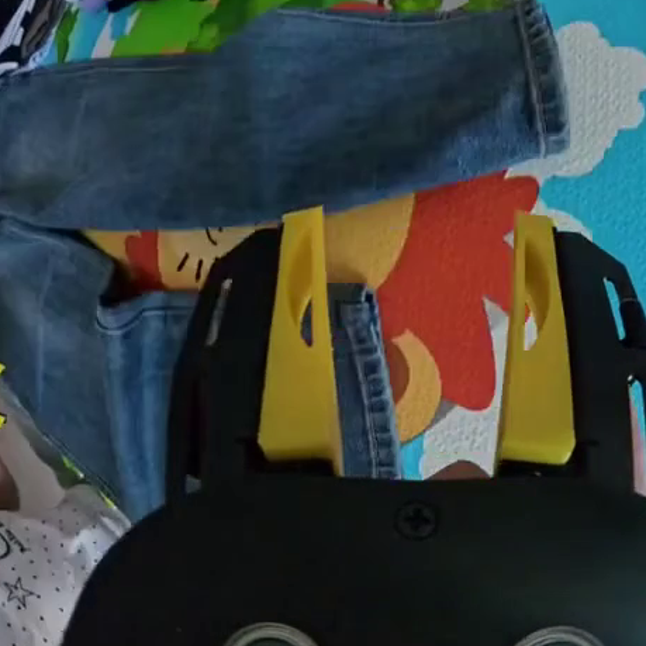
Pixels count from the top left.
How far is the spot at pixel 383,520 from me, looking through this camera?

54 mm.

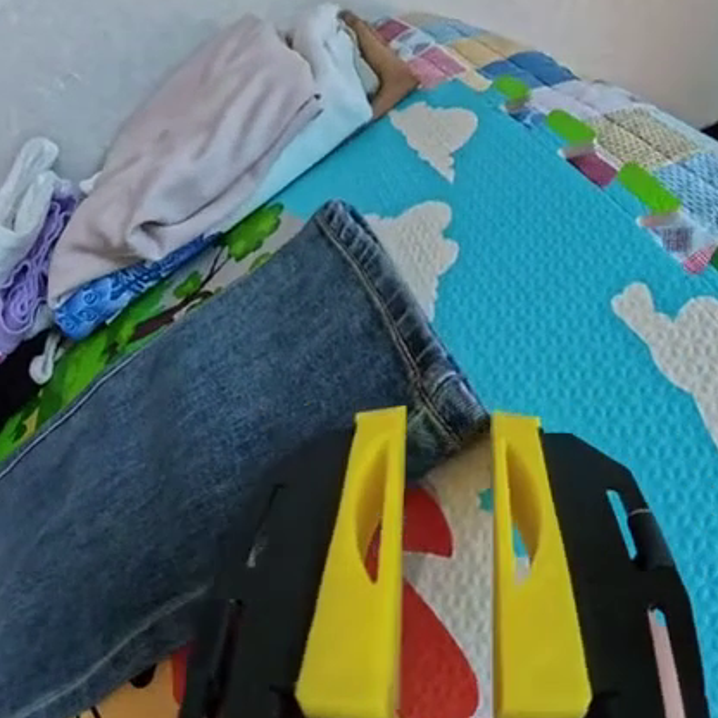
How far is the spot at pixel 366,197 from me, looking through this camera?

352 mm.

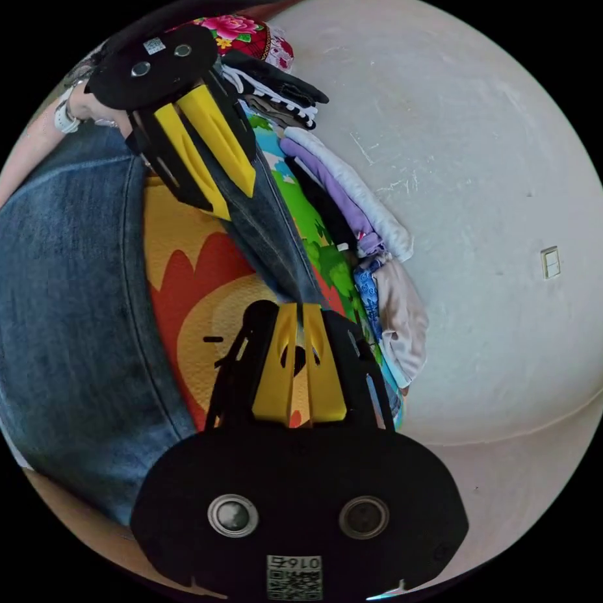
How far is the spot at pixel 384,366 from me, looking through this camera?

475 mm.

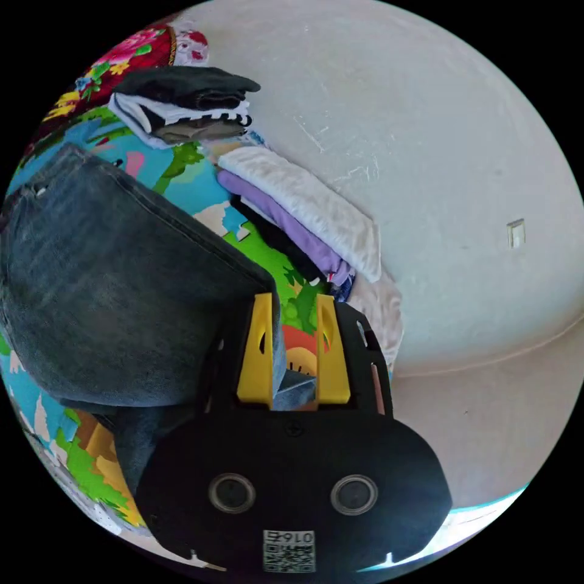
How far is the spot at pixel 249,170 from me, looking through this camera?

307 mm.

